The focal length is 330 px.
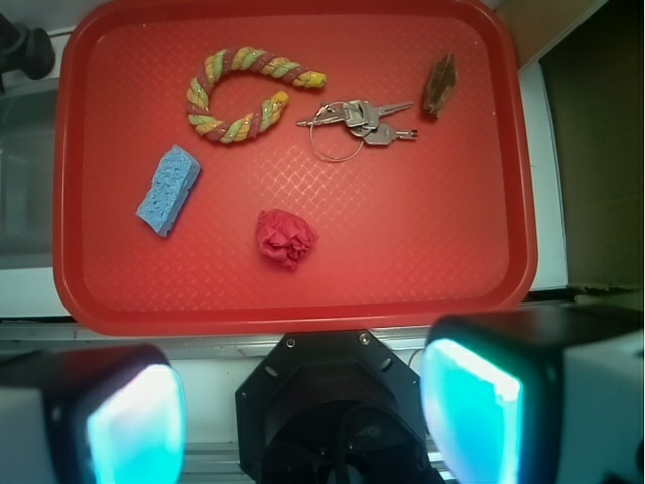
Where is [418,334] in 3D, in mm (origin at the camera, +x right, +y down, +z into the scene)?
(98, 76, 287)

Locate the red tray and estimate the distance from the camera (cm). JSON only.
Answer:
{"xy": [504, 202], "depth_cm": 29.9}

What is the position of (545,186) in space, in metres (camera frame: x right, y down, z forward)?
(0.231, -0.059, 0.307)

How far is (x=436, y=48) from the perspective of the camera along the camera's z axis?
30.6 centimetres

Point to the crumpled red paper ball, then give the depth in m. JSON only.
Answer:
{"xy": [286, 237], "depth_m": 0.250}

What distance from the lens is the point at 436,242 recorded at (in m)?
0.295

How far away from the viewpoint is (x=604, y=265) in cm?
26.5

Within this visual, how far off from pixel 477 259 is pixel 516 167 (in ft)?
0.299

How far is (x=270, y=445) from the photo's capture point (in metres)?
0.195

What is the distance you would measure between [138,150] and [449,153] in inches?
11.14

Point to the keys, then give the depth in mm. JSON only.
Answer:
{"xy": [358, 119], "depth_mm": 289}

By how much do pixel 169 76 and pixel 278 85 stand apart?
10.2 cm

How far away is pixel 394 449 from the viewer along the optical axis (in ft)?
0.642

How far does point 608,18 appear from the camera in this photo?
0.230m

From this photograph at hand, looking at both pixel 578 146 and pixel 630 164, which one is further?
pixel 578 146

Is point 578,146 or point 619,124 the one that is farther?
point 578,146

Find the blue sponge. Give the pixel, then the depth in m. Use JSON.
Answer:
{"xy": [167, 189], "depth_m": 0.272}

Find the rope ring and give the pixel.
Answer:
(242,96)

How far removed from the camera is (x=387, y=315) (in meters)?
0.276

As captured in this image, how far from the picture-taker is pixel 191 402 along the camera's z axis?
0.285 metres

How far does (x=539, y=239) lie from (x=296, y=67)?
27.4 cm

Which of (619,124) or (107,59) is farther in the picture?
(107,59)
